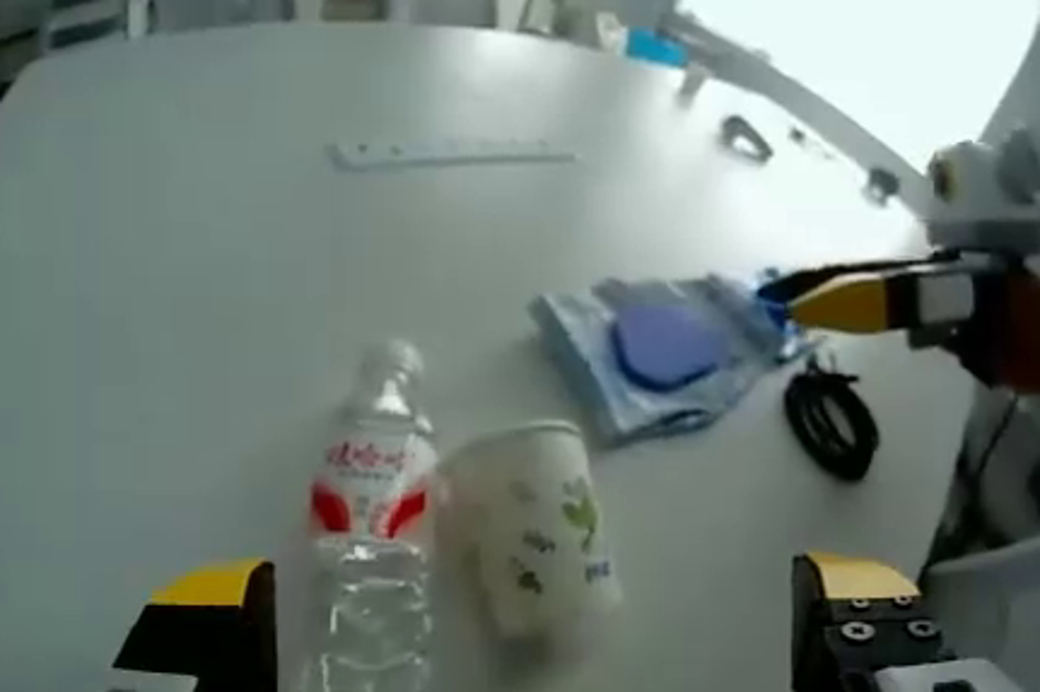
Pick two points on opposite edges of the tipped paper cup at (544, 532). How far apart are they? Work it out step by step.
True size ≈ 5.5 cm
Edge pixels: (473, 551), (602, 518)
Size in the image = √((602 − 473)² + (551 − 518)²) = 133 px
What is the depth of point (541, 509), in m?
0.194
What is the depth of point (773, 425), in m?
0.366
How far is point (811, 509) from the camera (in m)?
0.318
